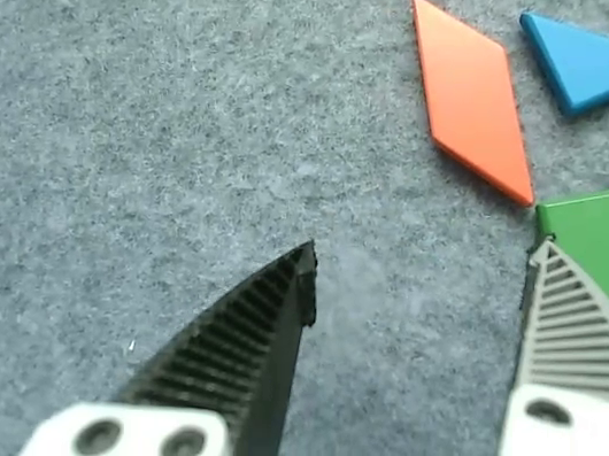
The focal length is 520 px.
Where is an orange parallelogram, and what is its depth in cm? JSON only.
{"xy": [465, 71], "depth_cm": 15.5}
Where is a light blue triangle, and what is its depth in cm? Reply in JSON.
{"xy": [591, 68], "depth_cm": 14.9}
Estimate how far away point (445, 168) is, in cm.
15.9
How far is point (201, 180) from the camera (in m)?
0.174
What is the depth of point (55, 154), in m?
0.187
